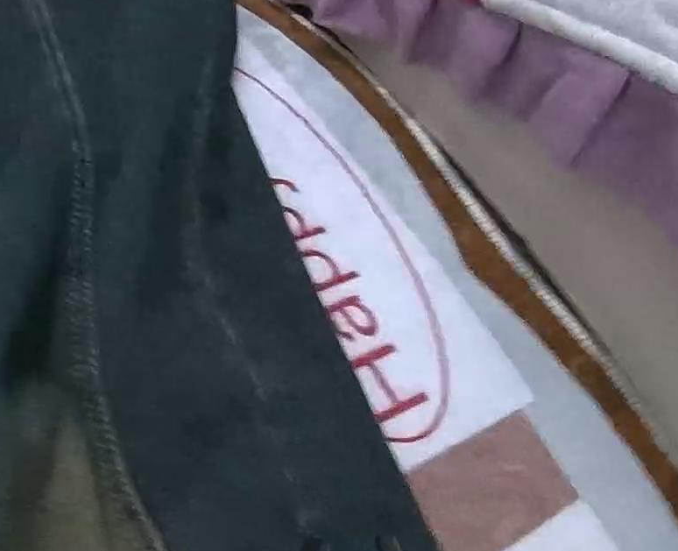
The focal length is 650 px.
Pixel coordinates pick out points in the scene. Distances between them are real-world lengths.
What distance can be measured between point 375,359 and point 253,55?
20.2cm

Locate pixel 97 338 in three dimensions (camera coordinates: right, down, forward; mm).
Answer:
(-88, 20, 227)

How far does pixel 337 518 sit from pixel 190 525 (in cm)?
4.8

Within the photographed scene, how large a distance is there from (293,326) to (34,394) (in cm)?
10.0

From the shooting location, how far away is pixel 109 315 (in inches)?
9.15

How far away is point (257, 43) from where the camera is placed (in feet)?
1.190

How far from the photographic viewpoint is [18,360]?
0.700 ft

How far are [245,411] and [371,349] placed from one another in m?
0.056

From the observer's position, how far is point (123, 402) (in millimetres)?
215

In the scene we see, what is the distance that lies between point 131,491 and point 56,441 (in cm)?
3.3

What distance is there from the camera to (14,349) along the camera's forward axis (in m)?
0.214

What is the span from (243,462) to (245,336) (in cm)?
5.0

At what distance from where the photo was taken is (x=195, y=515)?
0.194 meters

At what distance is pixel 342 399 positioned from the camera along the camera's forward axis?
231 mm

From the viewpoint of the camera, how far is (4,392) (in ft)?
0.673

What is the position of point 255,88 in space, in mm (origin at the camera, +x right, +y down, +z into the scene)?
(-45, -101, 340)

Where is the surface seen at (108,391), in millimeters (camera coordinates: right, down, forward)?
(-81, 38, 216)

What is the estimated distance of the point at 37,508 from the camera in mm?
188
